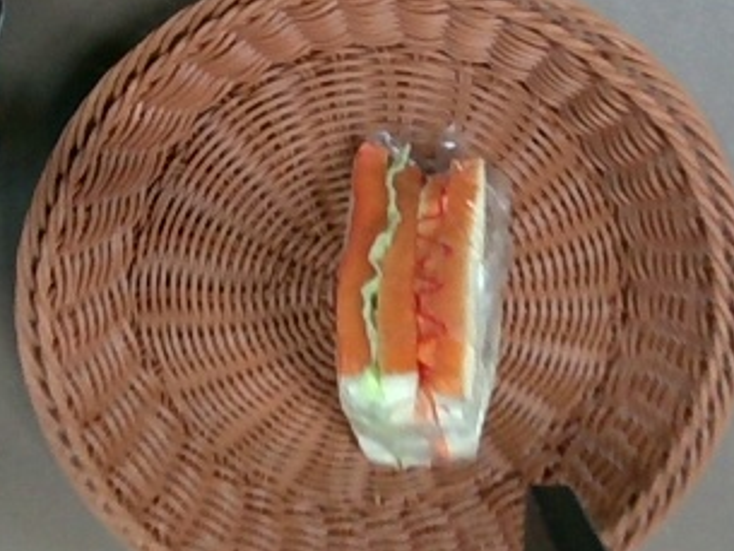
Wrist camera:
Q1. How far is the round reddish-brown basket located at (176,333) from the sandwich located at (417,304)?
A1. roughly 5.7 inches

Q2. In this image, which is closer: the sandwich located at (417,304) or the round reddish-brown basket located at (176,333)?
A2. the sandwich

Q3. For this image, is the point at (145,277) less than 9.2 inches away from the camera?
A3. no

Q4. I want to know how far the point at (104,92) is from the camera.
A4. roughly 13.4 inches

Q5. Does the point at (590,210) lie beyond 8 inches of the camera?
A5. yes

Q6. Compared with the point at (251,58), is the point at (545,463) farther from the camera?
A6. yes

Q7. Distance of the point at (273,140) from the lens?
A7. roughly 15.2 inches

Q8. Taking depth into account, what's the distance between the point at (590,210) and the point at (545,463)?
A8. roughly 4.7 inches

